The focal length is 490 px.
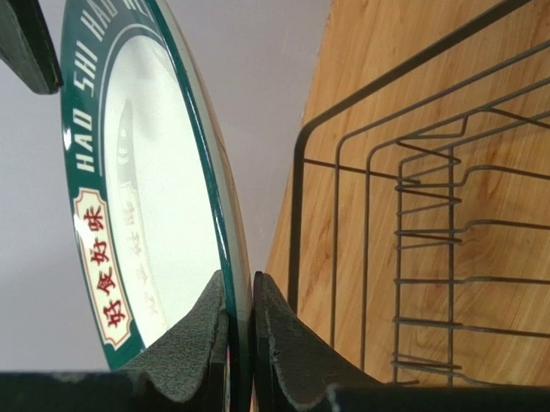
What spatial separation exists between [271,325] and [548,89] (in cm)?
32.7

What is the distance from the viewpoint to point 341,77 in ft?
1.971

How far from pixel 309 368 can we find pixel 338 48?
58.5cm

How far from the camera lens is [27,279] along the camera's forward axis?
1.972 feet

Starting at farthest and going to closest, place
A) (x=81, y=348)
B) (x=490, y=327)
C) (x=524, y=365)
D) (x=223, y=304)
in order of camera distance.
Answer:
(x=81, y=348), (x=490, y=327), (x=524, y=365), (x=223, y=304)

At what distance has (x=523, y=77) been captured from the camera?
36.5 cm

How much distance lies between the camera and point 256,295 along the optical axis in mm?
117

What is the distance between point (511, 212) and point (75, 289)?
1.703 ft

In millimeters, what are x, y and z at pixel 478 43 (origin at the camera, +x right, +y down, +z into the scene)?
(164, -131, 408)

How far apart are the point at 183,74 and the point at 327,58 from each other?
549mm

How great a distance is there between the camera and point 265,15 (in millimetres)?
624

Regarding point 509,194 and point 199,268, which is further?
point 509,194

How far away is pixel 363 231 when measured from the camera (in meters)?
0.518

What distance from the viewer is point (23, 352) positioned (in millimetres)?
628

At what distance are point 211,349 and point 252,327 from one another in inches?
0.53

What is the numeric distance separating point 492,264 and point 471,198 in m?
0.056

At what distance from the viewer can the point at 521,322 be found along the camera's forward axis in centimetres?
33.9

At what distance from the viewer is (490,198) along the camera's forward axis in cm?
37.6

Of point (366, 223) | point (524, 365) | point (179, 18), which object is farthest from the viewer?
point (179, 18)

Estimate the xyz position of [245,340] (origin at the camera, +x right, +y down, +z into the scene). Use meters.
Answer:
(-0.006, 0.026, 0.091)

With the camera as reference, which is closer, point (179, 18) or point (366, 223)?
point (366, 223)

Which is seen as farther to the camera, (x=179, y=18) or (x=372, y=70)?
(x=179, y=18)

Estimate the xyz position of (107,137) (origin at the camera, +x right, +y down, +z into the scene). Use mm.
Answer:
(-77, -31, 222)
